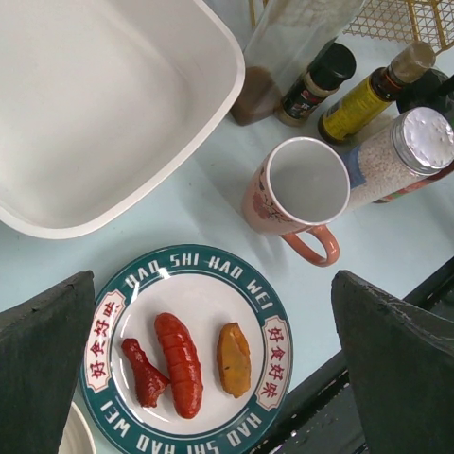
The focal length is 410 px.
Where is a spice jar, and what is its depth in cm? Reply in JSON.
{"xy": [410, 150], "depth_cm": 33.8}
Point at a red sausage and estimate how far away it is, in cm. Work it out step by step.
Pixel: (179, 347)
Opposite edges: (169, 314), (195, 415)
Size in the image = √((195 - 169)² + (415 - 314)²) = 104 px
True size ≈ 9.0 cm
Depth = focal length · true size / size in the image = 410 · 9.0 / 104 = 35.5 cm
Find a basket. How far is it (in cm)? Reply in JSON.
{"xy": [435, 23], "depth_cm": 54.4}
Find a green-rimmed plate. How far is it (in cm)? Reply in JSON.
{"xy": [189, 281], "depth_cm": 40.2}
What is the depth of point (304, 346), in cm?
42.9
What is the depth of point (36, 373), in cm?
10.1
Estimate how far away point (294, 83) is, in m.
0.42
